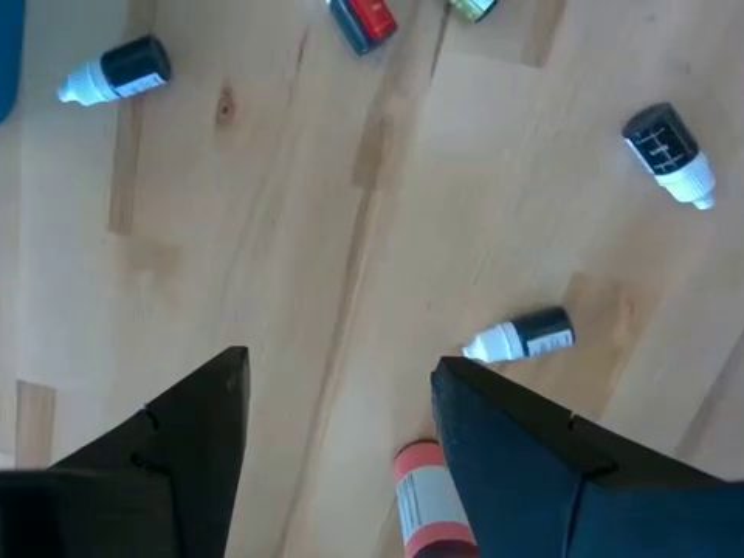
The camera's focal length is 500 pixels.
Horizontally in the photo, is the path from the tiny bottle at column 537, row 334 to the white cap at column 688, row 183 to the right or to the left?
Right.
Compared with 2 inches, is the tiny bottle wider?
No.
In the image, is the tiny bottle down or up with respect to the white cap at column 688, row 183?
Down.
